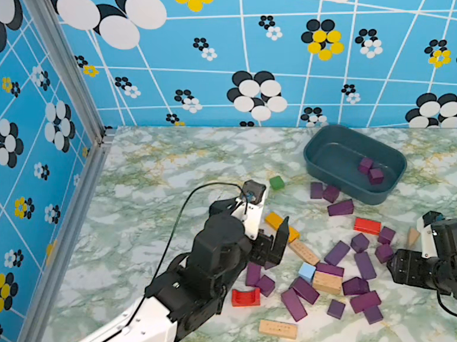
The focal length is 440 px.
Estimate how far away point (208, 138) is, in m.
1.227
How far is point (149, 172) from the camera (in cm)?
114.6
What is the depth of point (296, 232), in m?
1.027
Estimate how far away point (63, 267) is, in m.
0.992
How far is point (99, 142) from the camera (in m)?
1.246
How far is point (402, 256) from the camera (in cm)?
83.7
